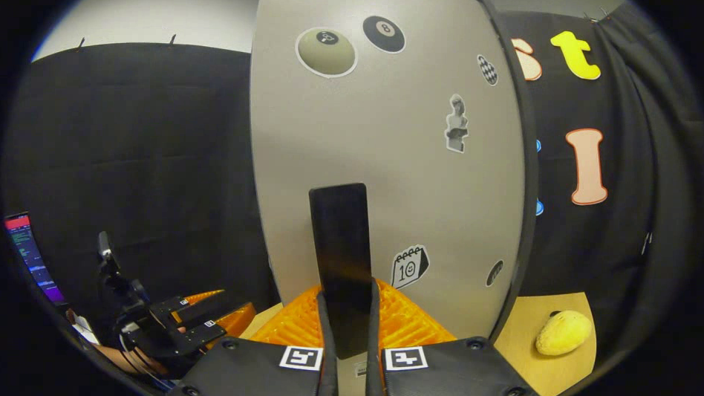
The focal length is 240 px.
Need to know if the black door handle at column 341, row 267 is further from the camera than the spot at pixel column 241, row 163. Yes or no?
no
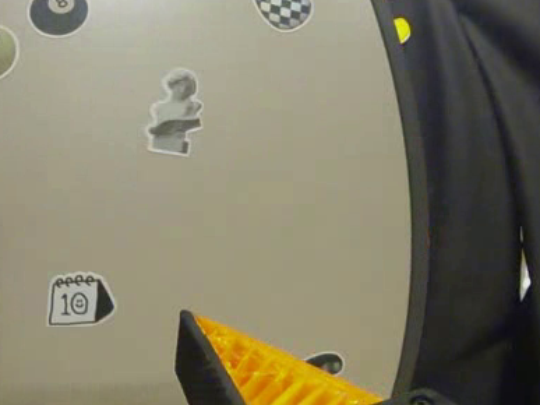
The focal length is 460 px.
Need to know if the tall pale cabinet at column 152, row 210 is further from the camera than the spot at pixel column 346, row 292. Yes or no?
no
